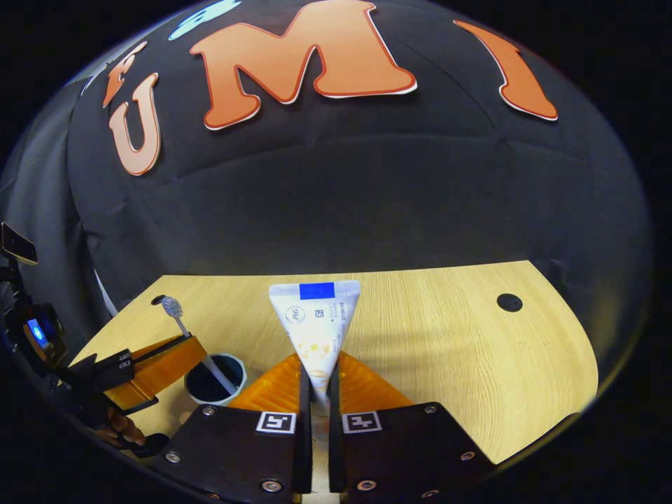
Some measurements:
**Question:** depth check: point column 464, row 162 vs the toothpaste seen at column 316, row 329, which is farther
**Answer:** point column 464, row 162

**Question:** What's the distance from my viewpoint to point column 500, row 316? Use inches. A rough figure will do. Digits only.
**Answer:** 11

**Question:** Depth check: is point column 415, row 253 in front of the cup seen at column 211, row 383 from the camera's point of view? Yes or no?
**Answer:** no

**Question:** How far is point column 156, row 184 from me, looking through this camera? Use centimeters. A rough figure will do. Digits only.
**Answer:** 38

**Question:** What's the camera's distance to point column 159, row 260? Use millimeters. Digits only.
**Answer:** 542

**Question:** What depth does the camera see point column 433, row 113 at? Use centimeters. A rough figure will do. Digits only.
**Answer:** 25

